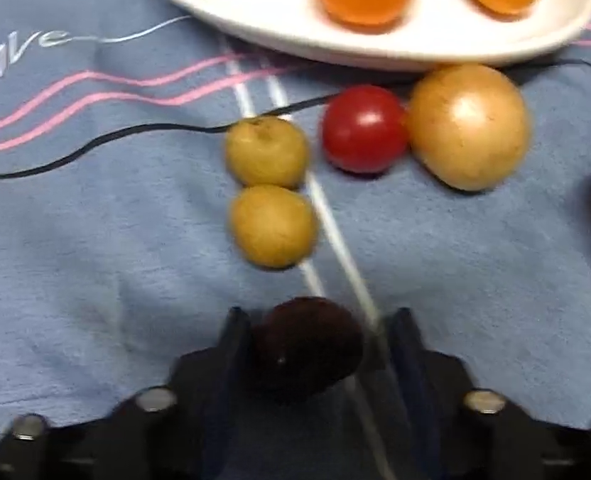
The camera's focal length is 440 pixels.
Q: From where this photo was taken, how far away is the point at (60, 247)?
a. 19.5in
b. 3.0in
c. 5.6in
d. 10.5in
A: c
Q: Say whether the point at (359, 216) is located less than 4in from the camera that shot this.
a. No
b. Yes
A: a
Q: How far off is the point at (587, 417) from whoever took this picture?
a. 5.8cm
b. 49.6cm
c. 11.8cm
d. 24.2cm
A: c
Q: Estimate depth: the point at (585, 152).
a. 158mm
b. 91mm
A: a
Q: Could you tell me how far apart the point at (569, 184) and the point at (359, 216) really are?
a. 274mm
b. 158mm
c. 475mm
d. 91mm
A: d
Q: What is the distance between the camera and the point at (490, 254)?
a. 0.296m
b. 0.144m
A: b
